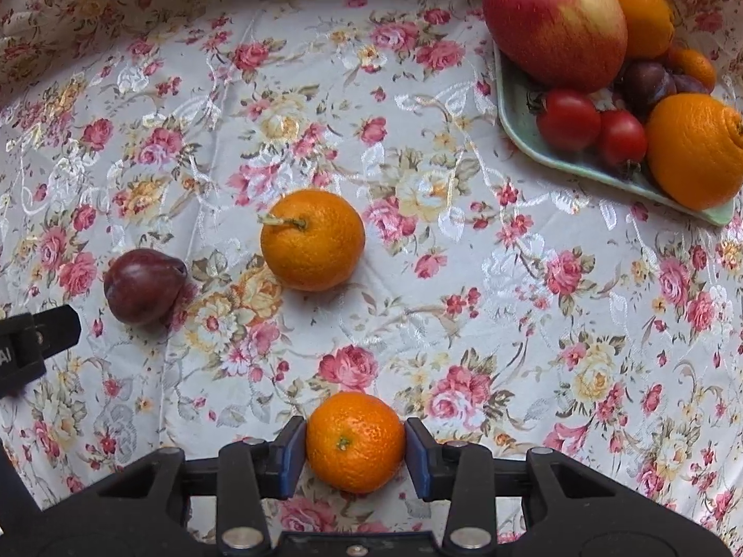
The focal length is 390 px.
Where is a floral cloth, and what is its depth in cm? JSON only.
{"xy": [504, 312], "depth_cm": 17.2}
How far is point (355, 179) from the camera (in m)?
0.174
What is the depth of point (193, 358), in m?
0.174
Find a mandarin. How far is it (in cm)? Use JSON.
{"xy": [355, 441], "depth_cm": 12.0}
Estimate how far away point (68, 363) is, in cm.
17.4
